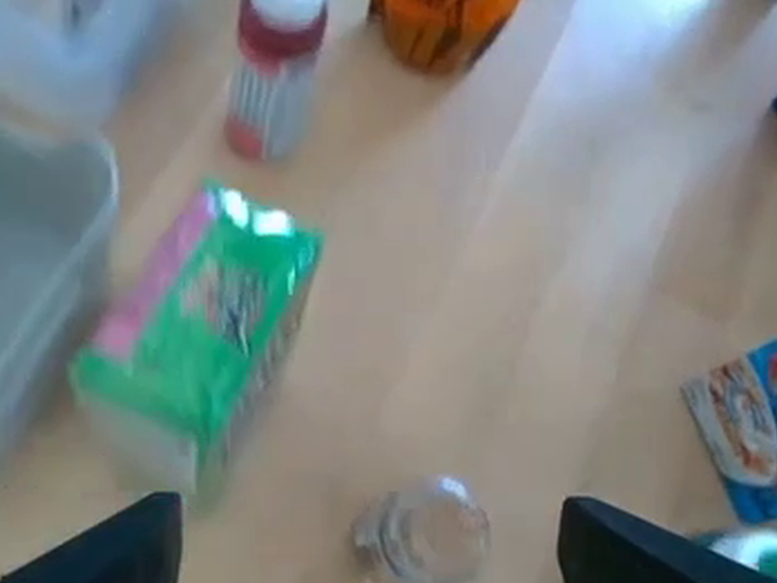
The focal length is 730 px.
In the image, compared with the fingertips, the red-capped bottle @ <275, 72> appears higher.
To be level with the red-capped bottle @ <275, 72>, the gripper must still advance 21.9 cm.
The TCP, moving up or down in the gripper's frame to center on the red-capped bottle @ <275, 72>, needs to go 8.0 cm up.
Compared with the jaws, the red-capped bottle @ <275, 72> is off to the left.
